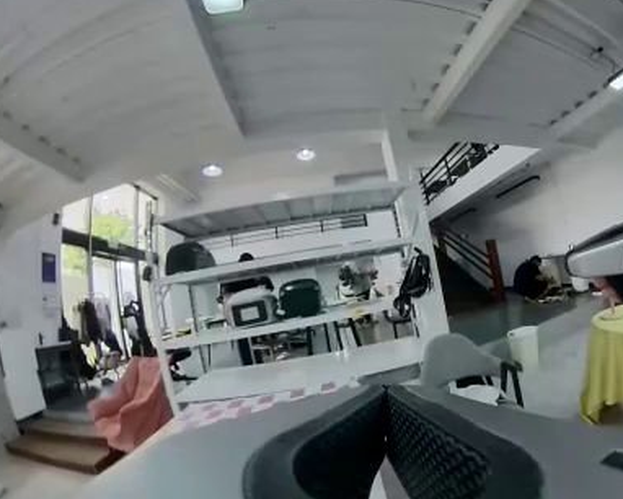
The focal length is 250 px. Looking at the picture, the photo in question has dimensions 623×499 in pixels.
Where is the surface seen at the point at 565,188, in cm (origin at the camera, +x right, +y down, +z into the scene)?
(445.5, -124.1, 287.9)

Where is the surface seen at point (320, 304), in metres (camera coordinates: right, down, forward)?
(0.055, 0.380, 1.704)

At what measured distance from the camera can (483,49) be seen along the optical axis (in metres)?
1.249

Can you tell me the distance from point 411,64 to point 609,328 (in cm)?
240.4

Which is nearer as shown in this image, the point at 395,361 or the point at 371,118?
the point at 395,361

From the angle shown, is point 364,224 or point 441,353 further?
point 364,224

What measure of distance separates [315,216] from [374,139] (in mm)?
1080

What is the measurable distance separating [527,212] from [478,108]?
316.5 centimetres

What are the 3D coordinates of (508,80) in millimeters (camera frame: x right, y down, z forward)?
(1847, -1804, 1701)

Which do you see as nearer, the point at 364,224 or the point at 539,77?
the point at 539,77

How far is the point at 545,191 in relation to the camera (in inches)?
130.33

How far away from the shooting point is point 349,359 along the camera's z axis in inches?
70.75

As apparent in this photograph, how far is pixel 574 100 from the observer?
1.655m

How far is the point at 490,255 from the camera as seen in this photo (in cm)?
387.5

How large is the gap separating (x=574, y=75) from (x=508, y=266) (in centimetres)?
441.3

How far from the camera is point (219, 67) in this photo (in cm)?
163.5

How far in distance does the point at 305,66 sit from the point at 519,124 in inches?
112.20

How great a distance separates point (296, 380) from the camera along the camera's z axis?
1555 mm

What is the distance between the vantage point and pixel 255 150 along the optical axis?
246.7 cm

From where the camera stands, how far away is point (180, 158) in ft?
8.051

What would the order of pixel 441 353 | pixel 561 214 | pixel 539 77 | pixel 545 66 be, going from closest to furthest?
1. pixel 441 353
2. pixel 545 66
3. pixel 539 77
4. pixel 561 214

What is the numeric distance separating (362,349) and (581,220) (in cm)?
445.5

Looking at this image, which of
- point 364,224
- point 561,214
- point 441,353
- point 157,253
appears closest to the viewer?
point 441,353
